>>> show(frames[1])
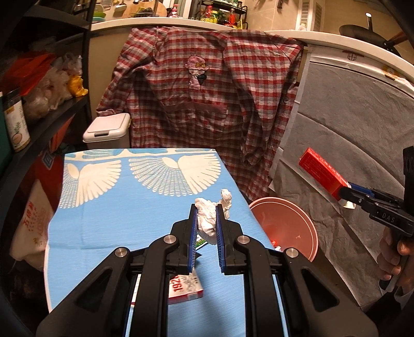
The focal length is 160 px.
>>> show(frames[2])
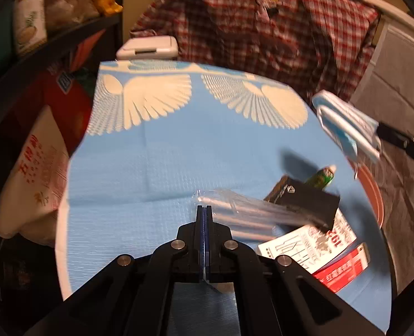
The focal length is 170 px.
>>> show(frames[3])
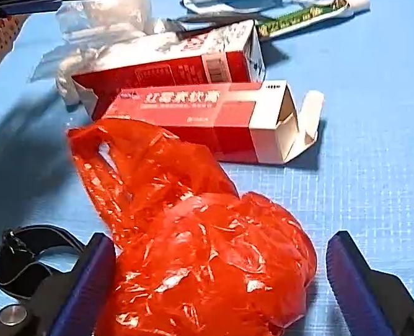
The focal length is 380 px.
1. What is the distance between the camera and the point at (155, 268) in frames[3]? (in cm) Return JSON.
{"value_cm": 11.0}
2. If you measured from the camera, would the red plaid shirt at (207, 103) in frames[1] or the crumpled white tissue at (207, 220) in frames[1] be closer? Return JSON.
{"value": "crumpled white tissue"}
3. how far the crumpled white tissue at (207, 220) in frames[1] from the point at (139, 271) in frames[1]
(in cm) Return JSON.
{"value_cm": 6.4}
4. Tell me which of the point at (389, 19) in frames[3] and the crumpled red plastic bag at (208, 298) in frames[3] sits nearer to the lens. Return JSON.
{"value": "crumpled red plastic bag at (208, 298) in frames[3]"}
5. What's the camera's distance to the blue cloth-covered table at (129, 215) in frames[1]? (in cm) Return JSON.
{"value_cm": 29.2}
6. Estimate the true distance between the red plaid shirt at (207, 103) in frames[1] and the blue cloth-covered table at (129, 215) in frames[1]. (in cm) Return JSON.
{"value_cm": 52.9}
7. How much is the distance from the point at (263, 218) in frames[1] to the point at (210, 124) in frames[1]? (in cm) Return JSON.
{"value_cm": 44.4}
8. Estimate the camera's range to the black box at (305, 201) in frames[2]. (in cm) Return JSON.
{"value_cm": 16.7}
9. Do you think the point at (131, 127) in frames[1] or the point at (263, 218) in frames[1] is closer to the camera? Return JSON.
{"value": "point at (263, 218) in frames[1]"}
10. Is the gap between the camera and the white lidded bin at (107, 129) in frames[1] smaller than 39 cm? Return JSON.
{"value": false}
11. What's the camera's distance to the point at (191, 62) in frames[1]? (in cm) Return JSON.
{"value_cm": 56.0}
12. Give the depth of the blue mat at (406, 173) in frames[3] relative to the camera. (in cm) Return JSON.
{"value_cm": 16.8}
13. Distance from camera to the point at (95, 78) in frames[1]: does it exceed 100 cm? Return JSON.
{"value": false}
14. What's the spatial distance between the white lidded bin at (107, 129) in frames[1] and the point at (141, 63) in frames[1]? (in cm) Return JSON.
{"value_cm": 32.1}
